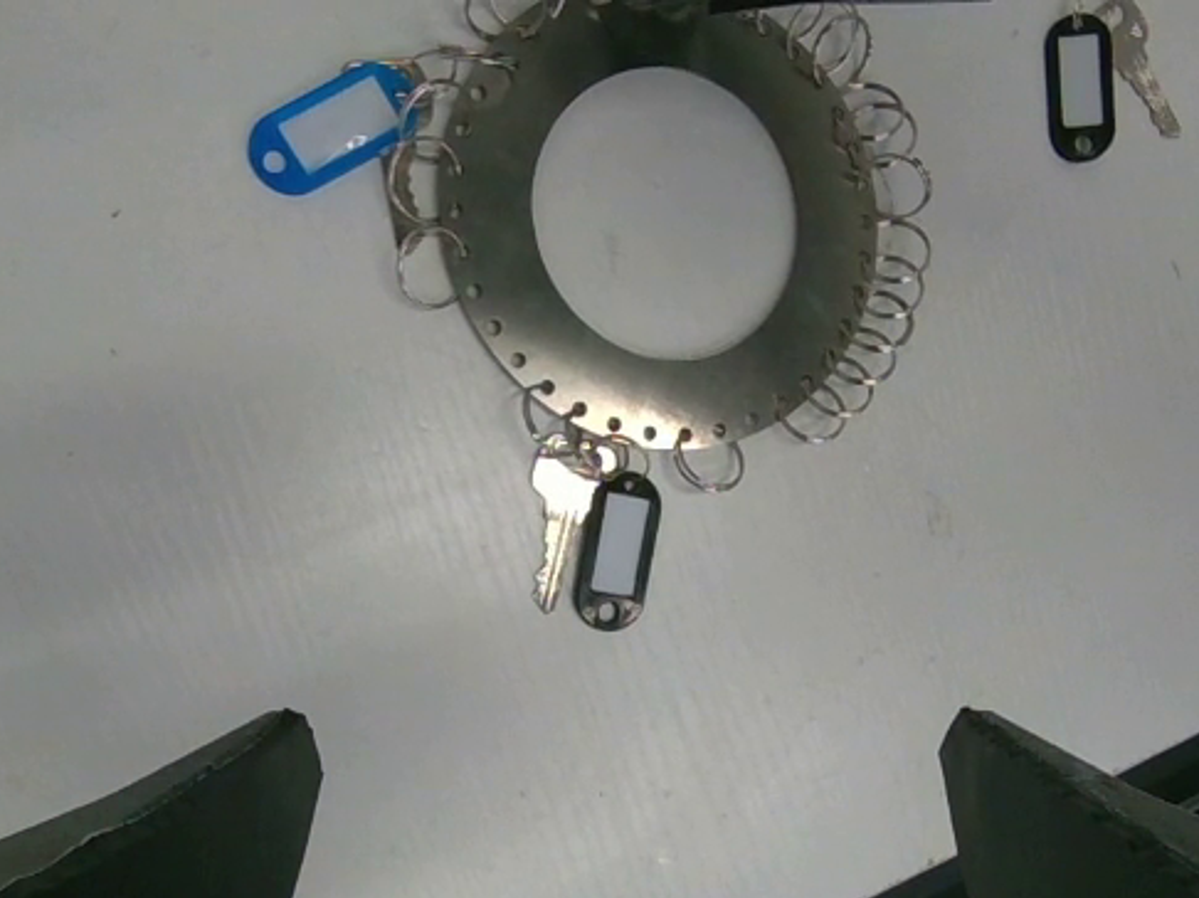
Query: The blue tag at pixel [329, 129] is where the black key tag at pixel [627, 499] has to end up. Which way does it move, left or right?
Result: left
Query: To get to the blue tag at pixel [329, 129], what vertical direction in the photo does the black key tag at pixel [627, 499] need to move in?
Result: up
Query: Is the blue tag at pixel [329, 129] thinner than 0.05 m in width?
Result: yes
